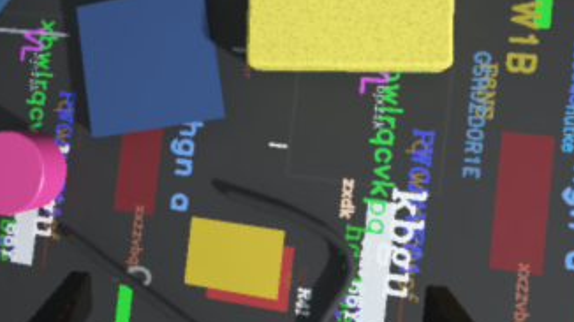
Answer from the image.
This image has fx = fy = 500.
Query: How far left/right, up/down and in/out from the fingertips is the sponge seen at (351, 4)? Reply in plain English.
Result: Getting the fingertips onto the sponge seen at (351, 4) requires moving 4.6 cm right, 6.6 cm up and 16.4 cm forward.
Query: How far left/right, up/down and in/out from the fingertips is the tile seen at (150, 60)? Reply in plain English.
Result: Getting the fingertips onto the tile seen at (150, 60) requires moving 6.7 cm left, 3.3 cm up and 19.4 cm forward.
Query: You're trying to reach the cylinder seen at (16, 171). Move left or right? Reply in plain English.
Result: From the hand's current position, the cylinder seen at (16, 171) is to the left.
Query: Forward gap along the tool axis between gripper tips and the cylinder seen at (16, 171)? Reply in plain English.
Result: The cylinder seen at (16, 171) lies ahead of the gripper tips, along the gripper axis, by 17.5 cm.
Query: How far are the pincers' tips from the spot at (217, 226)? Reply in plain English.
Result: Distance from the fingertips to the spot at (217, 226): 18.6 cm.
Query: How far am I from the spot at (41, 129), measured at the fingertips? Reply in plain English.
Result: Right now, the spot at (41, 129) is 25.0 cm from the gripper tips.
